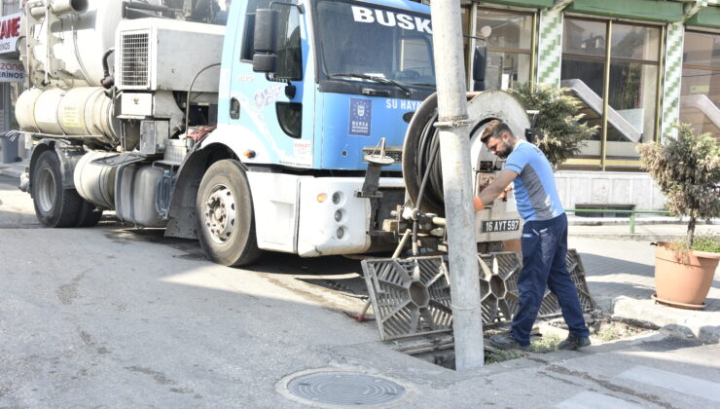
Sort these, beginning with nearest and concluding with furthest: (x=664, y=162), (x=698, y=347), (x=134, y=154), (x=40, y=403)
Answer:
(x=40, y=403) < (x=698, y=347) < (x=664, y=162) < (x=134, y=154)

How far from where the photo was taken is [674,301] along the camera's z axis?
7.00 m

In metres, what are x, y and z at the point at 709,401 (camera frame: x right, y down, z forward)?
(2.22, 1.25, 4.62)

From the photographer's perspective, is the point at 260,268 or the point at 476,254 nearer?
the point at 476,254

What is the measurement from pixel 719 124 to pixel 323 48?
47.2 ft

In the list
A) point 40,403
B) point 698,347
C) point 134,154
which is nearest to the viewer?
point 40,403

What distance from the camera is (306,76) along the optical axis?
6.88 metres

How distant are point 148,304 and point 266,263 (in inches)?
95.5

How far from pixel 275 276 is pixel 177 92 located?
278 centimetres

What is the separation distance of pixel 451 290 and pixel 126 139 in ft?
19.3

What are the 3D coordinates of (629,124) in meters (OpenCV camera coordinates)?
(6.27, -1.87, 16.97)

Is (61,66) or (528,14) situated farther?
(528,14)

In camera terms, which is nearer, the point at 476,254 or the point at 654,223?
the point at 476,254

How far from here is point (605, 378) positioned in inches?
194

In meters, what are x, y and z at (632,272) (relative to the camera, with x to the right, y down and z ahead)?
(3.48, 0.86, 9.30)

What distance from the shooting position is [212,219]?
26.2 ft

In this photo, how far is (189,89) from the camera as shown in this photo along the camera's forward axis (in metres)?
8.85

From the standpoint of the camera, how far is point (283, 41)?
23.2 ft

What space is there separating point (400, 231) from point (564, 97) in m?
4.83

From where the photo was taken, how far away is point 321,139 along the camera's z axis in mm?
6801

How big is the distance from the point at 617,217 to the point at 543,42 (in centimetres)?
413

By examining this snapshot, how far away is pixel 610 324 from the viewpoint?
6.92m

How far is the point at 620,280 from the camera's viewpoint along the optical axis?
857cm
